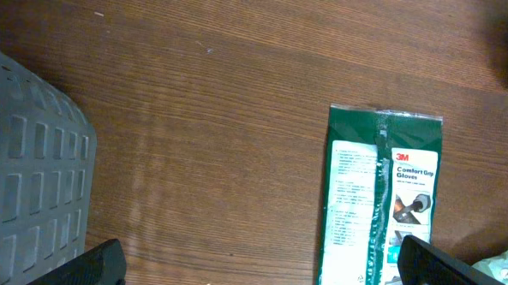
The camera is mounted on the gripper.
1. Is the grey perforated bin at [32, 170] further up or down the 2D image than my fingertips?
up
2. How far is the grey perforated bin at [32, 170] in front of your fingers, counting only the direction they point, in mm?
96
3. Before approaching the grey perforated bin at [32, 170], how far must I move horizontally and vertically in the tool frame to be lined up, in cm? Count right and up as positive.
-16.0, -2.2
